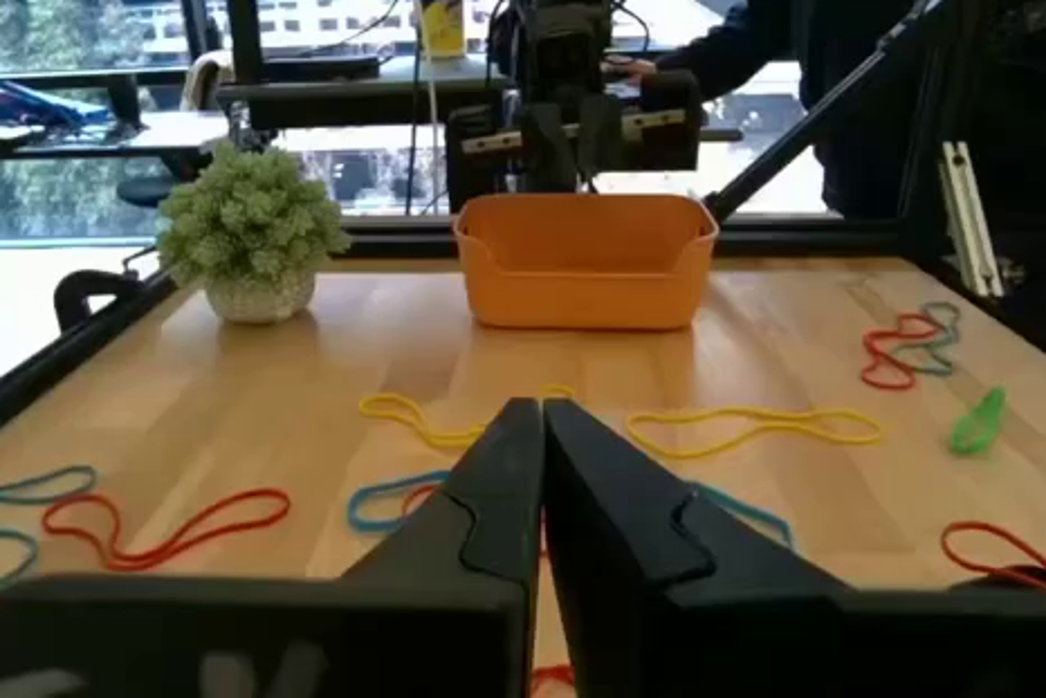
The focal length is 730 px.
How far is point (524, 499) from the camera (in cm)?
7.2
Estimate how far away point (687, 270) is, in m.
0.54
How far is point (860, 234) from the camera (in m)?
0.72
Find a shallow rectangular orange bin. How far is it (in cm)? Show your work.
Position in the image: (611, 279)
Edges: (460, 259), (709, 264)
Apparent size = √((709 − 460)² + (264 − 259)²) = 249 px
Real size ≈ 18.7 cm
Depth = focal length × real size / apparent size = 730 × 18.7 / 249 = 54.8 cm
